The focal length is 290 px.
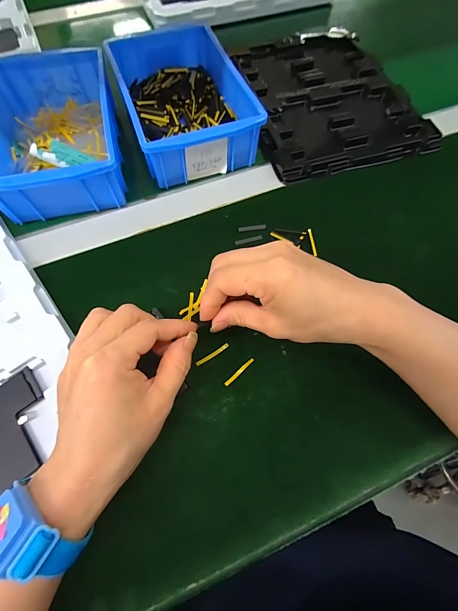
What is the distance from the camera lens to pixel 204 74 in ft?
1.306

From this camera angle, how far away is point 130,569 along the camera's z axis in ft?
0.667

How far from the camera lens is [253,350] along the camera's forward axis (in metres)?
0.267

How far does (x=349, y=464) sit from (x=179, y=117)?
0.426m

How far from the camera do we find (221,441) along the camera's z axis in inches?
9.28

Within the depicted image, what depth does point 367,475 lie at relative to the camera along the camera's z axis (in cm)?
22.9

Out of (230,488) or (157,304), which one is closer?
(230,488)

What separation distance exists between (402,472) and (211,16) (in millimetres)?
654

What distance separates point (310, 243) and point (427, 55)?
1.847 ft

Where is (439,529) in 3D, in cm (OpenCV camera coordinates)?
(54.9, 58.3, 76.7)

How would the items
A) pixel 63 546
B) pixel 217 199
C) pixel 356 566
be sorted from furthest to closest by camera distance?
pixel 217 199
pixel 356 566
pixel 63 546

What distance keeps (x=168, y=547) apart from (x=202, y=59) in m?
0.545

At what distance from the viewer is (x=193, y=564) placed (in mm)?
204

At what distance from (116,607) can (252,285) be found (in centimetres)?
23.1

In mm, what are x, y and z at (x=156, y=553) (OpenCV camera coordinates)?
(-51, 173, 206)

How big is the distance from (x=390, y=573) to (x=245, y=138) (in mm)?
414

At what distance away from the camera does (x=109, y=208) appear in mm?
331

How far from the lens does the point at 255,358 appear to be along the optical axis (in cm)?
26.5

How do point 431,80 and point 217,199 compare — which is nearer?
point 217,199

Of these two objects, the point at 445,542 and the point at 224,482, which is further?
the point at 445,542

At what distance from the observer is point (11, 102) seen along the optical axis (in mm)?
366

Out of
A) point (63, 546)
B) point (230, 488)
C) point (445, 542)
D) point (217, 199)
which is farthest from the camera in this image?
point (445, 542)

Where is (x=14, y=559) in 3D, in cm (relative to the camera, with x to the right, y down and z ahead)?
(-10.6, 12.5, 14.5)
